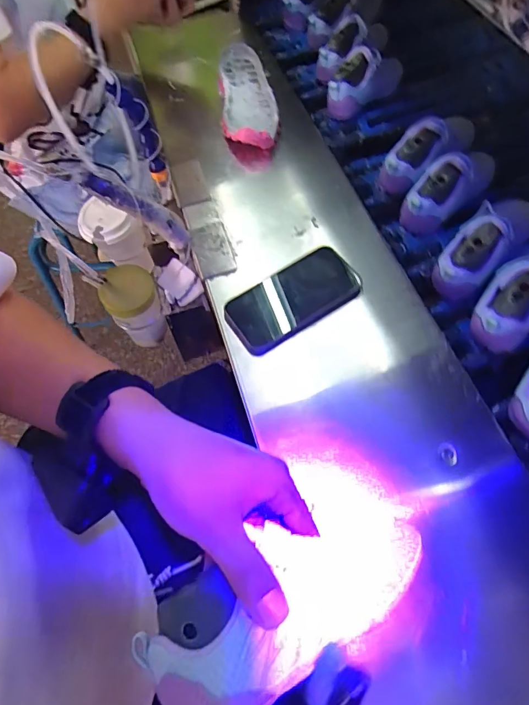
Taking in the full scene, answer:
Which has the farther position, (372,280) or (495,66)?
(495,66)

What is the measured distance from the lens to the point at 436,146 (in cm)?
60.2

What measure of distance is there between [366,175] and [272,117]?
0.186m

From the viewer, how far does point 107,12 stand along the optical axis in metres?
0.712

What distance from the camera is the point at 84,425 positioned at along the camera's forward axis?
11.22 inches

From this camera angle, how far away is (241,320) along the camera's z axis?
506mm

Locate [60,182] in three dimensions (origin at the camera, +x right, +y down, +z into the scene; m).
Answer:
(-0.387, -0.325, 0.781)

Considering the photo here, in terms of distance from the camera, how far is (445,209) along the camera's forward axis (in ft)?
1.894

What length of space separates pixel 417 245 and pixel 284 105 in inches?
13.58

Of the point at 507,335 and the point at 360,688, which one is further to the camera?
the point at 507,335

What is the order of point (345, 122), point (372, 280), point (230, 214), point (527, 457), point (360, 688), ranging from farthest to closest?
point (345, 122) → point (230, 214) → point (372, 280) → point (527, 457) → point (360, 688)

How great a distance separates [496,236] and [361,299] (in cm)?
17.4

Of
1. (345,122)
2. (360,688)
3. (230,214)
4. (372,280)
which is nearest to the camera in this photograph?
(360,688)

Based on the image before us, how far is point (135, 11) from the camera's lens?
0.716 meters

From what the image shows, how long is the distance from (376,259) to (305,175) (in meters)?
0.193

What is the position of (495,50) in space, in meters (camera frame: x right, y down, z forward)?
(0.436, -0.573, 0.779)

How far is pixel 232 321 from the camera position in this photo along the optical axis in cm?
50.0

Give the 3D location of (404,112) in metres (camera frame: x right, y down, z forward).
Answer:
(0.240, -0.412, 0.710)

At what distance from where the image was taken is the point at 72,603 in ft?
1.093

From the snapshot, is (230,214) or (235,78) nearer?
(230,214)

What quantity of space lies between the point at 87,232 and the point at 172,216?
17.1 cm

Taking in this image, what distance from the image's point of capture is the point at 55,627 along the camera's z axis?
31.0 cm

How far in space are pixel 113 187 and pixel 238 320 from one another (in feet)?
0.689
